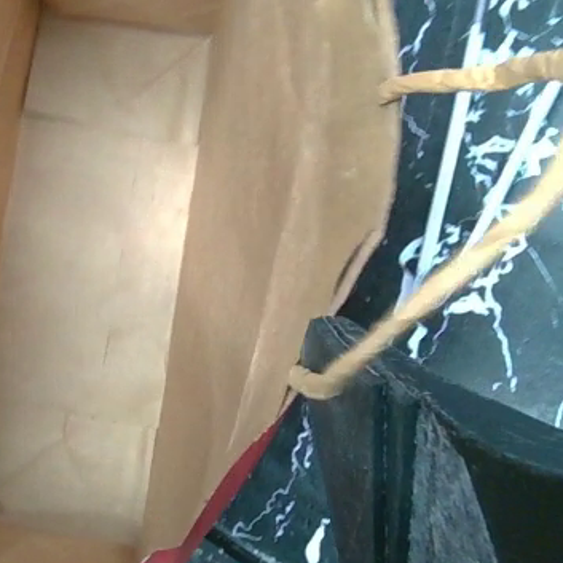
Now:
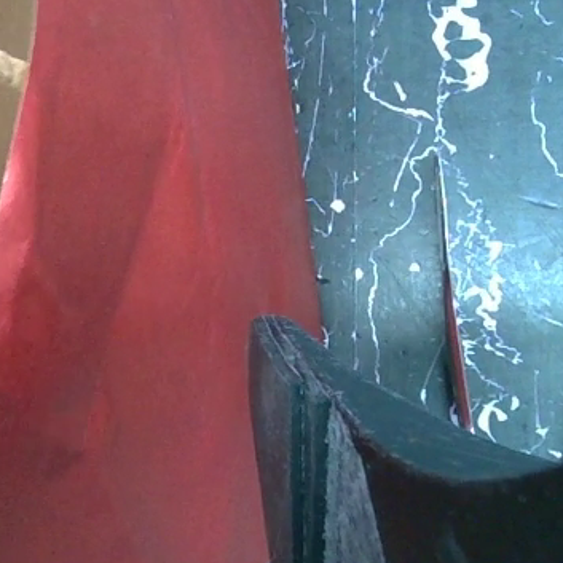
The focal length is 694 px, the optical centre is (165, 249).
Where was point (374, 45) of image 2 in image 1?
out of view
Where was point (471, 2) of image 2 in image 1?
out of view
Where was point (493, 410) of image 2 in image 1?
out of view
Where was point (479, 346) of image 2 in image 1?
out of view
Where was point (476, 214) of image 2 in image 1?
out of view
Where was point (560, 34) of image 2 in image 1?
out of view
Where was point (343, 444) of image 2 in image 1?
on the gripper
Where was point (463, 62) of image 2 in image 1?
out of view
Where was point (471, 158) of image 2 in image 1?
out of view
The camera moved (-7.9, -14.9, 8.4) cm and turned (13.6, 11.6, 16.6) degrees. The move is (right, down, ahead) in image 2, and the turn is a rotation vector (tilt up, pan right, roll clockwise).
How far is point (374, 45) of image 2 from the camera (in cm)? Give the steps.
Match in image 1: out of view, so can't triangulate
Depth ≈ 35.4 cm
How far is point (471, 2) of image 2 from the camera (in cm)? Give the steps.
Match in image 1: out of view, so can't triangulate
Depth ≈ 33.7 cm
